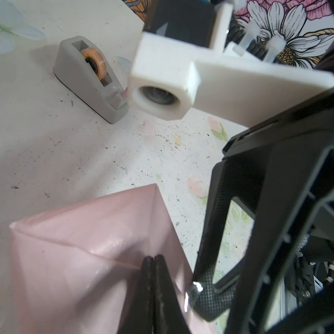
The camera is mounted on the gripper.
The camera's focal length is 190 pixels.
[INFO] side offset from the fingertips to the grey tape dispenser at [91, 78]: Left by 8.5 centimeters
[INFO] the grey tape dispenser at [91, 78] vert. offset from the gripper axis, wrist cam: Up by 6.6 centimeters
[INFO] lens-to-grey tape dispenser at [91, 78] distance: 26.4 centimeters
